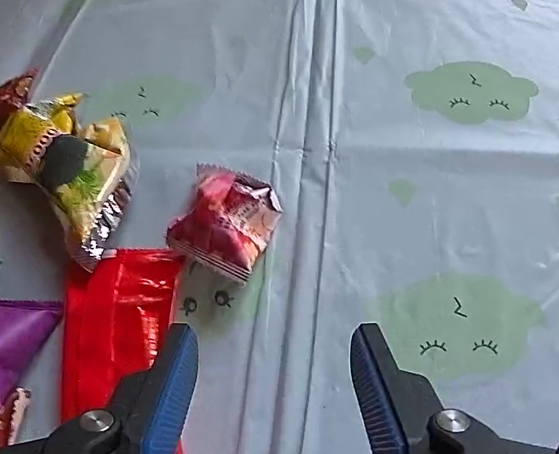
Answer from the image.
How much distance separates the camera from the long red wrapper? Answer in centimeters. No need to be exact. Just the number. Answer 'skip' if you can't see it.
17
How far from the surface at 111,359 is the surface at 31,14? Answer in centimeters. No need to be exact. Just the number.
33
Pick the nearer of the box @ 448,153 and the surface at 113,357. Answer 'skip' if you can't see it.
skip
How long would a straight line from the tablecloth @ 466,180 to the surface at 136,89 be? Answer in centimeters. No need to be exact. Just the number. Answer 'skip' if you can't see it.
19
